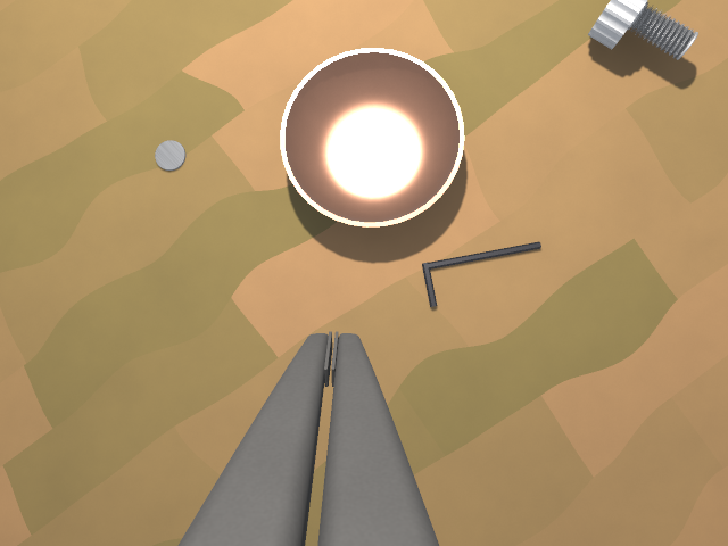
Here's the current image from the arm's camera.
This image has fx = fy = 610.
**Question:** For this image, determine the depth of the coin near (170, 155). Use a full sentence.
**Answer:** Measured from the camera, the coin near (170, 155) is 0.420 m away.

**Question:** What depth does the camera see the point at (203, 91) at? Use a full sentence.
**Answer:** Looking through the camera, the point at (203, 91) is about 0.426 m away.

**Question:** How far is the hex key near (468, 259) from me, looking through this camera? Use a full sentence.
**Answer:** The z-distance from the camera to the hex key near (468, 259) is 0.401 m.

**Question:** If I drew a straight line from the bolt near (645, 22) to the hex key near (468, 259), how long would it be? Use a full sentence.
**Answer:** As the crow flies, the bolt near (645, 22) to the hex key near (468, 259) is 0.187 m.

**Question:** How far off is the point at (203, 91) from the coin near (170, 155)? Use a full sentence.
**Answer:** The vector from the coin near (170, 155) to the point at (203, 91) has a length of 0.051 m.

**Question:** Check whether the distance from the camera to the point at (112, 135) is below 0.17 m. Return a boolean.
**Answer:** false

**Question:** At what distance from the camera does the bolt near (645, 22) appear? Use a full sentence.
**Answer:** Seen from the camera, the bolt near (645, 22) lies at a depth of 0.386 m.

